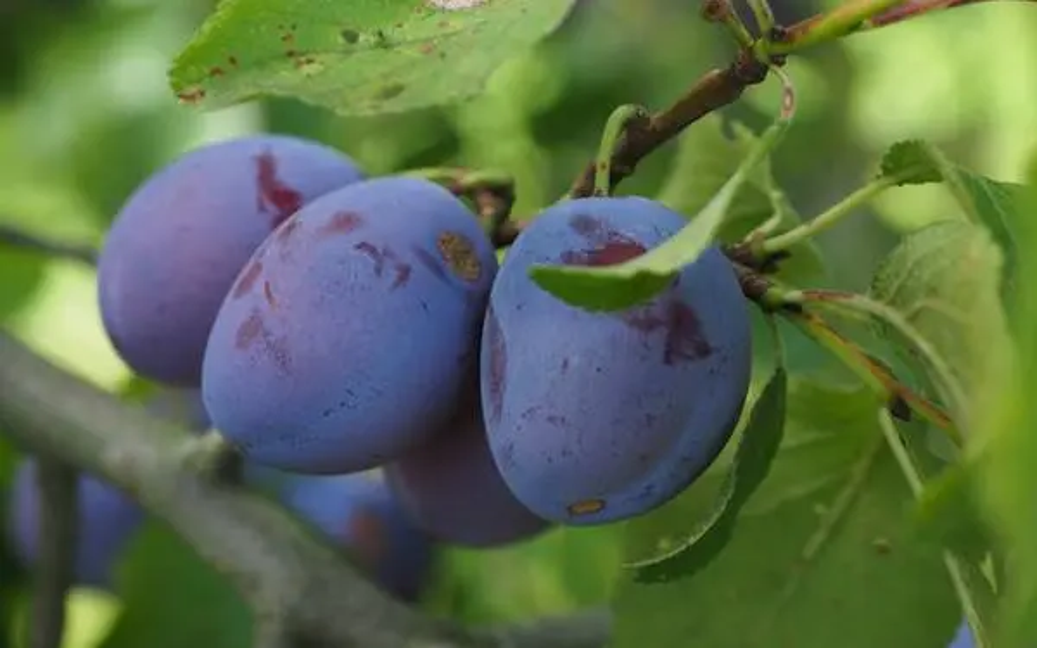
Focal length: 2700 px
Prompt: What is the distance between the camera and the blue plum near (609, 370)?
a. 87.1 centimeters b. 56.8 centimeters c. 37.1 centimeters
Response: c. 37.1 centimeters

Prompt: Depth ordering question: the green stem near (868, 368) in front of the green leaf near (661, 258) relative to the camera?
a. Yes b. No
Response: b. No

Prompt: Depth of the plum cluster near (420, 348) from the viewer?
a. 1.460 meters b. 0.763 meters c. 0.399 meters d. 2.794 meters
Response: c. 0.399 meters

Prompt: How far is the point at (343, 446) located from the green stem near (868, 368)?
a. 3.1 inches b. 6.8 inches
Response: a. 3.1 inches

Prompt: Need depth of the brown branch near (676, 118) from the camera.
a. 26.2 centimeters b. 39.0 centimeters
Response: b. 39.0 centimeters

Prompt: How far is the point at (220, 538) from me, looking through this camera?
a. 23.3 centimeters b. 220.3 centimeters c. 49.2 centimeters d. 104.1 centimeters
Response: c. 49.2 centimeters

